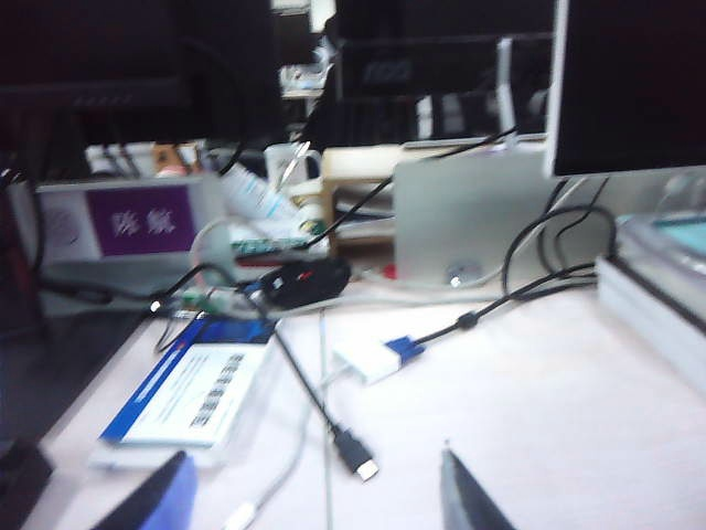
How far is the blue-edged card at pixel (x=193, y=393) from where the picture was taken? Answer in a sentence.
It's about 0.414 m away.
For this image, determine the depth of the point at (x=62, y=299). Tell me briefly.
Around 0.561 m.
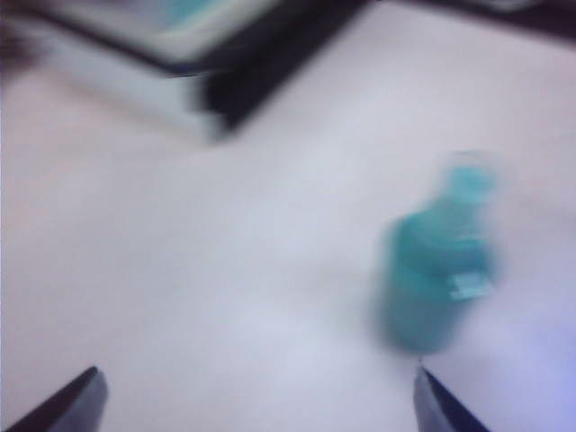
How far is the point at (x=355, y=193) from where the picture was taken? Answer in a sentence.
It's about 0.283 m away.
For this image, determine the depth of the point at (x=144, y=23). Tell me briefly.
Around 0.290 m.
